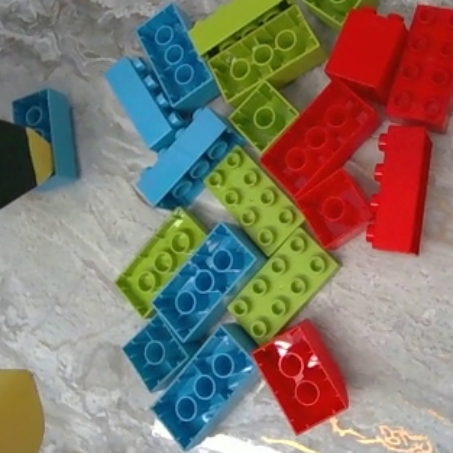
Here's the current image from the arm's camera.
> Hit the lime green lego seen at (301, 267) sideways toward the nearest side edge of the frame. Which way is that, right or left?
Right
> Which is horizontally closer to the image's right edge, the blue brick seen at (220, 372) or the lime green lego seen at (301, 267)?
The lime green lego
